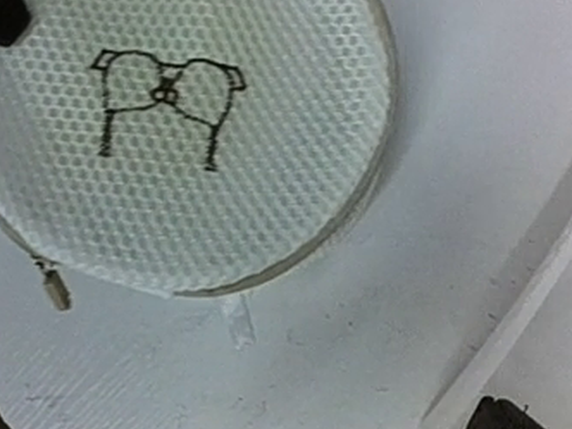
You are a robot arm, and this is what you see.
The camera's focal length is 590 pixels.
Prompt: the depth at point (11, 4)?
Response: Point (11, 4) sits about 0.180 meters away.

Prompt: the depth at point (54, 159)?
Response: Point (54, 159) sits about 0.191 meters away.

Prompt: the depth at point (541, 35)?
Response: Point (541, 35) sits about 0.319 meters away.

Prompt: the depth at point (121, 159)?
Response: Point (121, 159) sits about 0.196 meters away.

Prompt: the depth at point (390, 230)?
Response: Point (390, 230) sits about 0.295 meters away.

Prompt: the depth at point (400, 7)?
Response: Point (400, 7) sits about 0.333 meters away.

